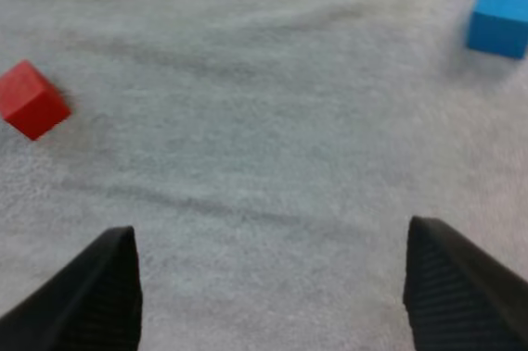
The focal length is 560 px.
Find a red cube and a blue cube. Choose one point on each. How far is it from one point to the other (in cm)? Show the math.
Red cube: pixel (28, 100), depth ≈ 43.2 cm
Blue cube: pixel (501, 25), depth ≈ 37.4 cm
Offset across the image ≈ 33.5 cm
Depth offset = 43.2 − 37.4 = 5.8 cm
Total distance = √(offset across the image² + depth offset²) = √(33.5² + 5.8²) = 34.0 cm
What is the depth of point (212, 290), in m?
0.375
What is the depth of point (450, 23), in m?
0.419
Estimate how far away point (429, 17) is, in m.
0.425
